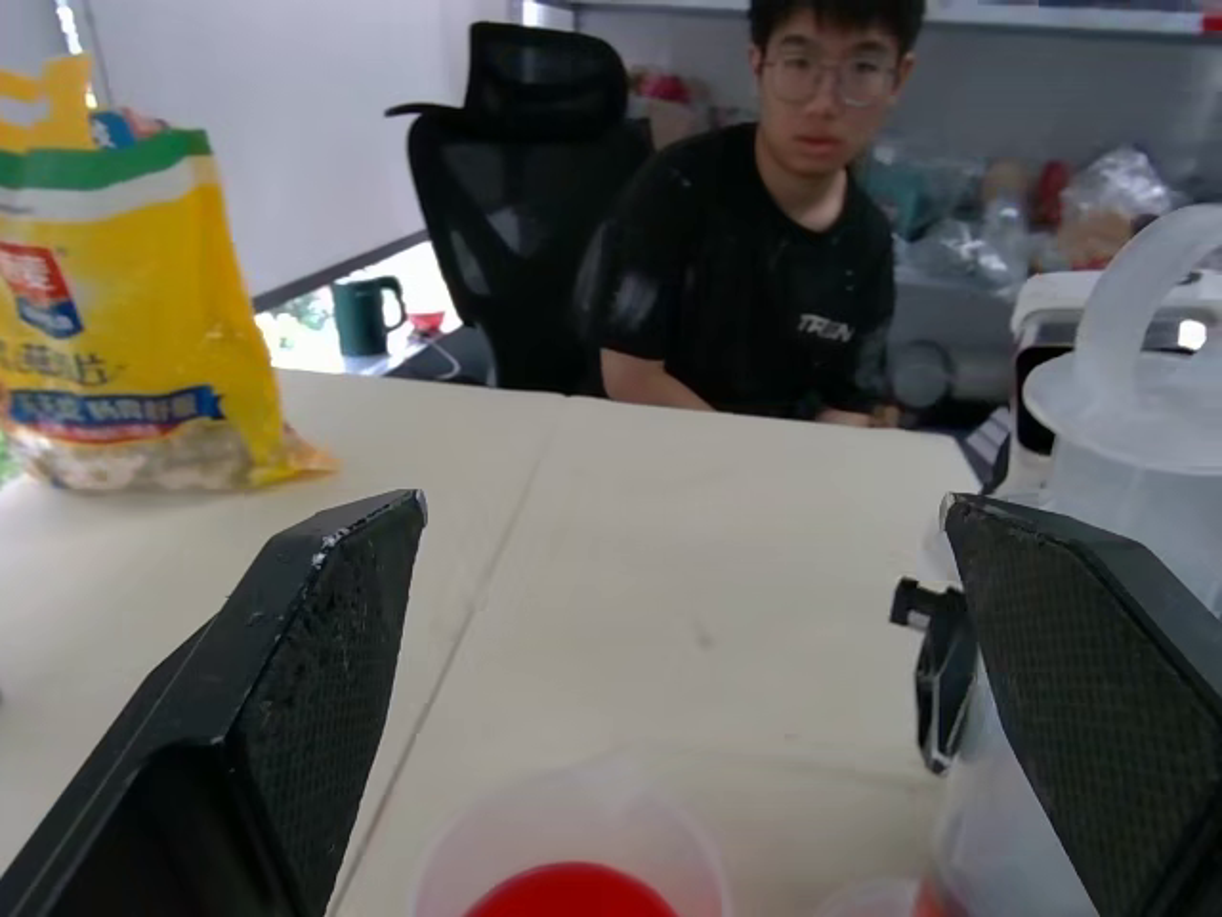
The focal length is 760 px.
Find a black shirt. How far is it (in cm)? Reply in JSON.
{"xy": [779, 287], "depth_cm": 94.0}
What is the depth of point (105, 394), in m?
0.47
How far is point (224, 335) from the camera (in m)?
0.50
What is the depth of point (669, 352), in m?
0.98
